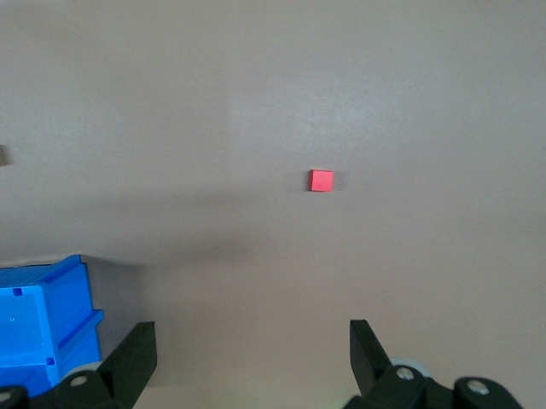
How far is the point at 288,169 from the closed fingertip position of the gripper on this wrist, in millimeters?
464

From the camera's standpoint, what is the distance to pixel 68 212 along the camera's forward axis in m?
0.615

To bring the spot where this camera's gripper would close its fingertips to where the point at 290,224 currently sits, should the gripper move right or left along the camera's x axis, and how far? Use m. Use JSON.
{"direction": "right", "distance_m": 0.040}

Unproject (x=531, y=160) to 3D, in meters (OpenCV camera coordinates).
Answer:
(0.477, -0.084, 0.609)

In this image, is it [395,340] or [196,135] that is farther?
[395,340]

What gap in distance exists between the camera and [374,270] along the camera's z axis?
2.111 feet

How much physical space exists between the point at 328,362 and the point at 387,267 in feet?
0.767

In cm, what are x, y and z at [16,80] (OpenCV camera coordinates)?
(-45.4, -22.0, 57.5)

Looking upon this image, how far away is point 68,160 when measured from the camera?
0.599 meters

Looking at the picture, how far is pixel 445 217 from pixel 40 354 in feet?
2.772

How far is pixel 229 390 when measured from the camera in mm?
685

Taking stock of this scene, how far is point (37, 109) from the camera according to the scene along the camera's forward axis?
58.3 cm

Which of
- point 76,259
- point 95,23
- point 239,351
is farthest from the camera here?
point 239,351

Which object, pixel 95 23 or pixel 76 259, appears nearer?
pixel 95 23

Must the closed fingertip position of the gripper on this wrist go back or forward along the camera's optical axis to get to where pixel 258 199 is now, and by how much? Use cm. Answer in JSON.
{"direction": "forward", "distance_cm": 45.3}

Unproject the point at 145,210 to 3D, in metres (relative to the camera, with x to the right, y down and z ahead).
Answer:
(-0.243, 0.009, 0.617)

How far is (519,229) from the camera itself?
63.2cm

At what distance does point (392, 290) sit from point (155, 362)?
584 millimetres

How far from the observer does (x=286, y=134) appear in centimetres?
59.8

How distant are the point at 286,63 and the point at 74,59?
36.9 cm

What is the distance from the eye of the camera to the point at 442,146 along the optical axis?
0.604 meters

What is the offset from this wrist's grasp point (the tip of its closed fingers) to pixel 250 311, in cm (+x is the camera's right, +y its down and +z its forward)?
(-3.8, 15.0, 49.0)

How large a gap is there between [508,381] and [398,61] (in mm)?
689

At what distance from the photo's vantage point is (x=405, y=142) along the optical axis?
1.977ft

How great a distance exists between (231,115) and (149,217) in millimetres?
244

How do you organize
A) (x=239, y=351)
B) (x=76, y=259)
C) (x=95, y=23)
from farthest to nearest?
1. (x=239, y=351)
2. (x=76, y=259)
3. (x=95, y=23)
